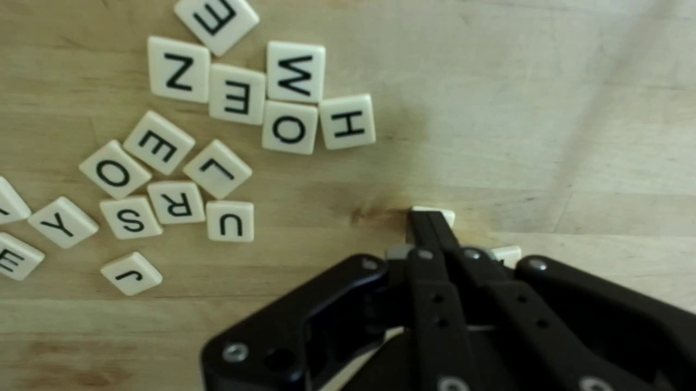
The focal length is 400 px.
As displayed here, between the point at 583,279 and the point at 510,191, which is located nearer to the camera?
the point at 583,279

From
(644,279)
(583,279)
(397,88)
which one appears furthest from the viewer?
(644,279)

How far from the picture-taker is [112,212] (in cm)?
15.8

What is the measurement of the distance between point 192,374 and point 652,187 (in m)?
0.192

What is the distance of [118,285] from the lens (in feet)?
0.587

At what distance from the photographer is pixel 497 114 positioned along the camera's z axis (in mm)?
150

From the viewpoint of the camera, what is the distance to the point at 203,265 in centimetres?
18.1

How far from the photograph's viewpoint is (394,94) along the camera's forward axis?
0.469 ft

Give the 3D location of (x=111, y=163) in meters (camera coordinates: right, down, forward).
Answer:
(-0.088, -0.013, 0.146)

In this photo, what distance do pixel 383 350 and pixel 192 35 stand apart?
0.363 feet

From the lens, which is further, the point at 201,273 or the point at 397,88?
the point at 201,273

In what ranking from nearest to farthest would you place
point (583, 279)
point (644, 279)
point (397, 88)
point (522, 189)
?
point (583, 279)
point (397, 88)
point (522, 189)
point (644, 279)

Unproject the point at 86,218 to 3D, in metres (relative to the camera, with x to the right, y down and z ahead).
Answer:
(-0.107, 0.008, 0.161)

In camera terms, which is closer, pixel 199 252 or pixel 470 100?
pixel 470 100

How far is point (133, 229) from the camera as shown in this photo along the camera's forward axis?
16.3 cm

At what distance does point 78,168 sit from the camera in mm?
151

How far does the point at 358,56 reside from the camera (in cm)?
13.5

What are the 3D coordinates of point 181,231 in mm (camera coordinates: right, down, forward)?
(-72, 14, 170)

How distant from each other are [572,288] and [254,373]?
0.280ft

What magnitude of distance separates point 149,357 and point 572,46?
24.3 centimetres

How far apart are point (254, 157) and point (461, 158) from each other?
82mm

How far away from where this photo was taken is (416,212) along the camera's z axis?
164 mm

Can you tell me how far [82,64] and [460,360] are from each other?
5.62 inches
